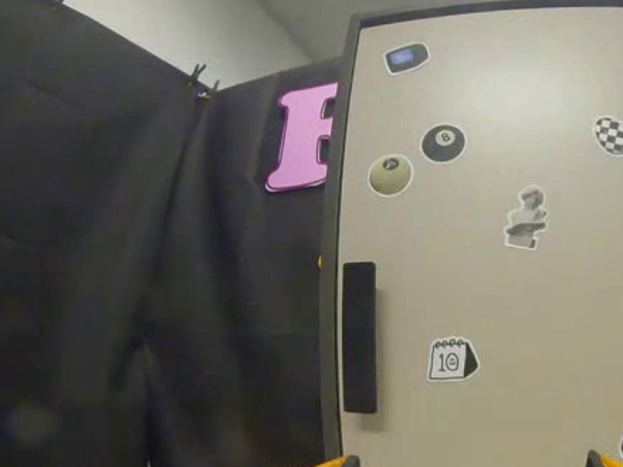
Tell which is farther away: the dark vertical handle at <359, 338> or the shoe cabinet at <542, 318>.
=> The dark vertical handle is further.
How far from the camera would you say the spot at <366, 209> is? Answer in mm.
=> About 441 mm.
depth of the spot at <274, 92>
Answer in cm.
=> Around 124.9 cm.
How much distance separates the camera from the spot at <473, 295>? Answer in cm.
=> Maybe 36.8 cm.
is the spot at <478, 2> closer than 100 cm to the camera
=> yes
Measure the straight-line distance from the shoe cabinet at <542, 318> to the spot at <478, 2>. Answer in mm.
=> I'd say 426 mm.
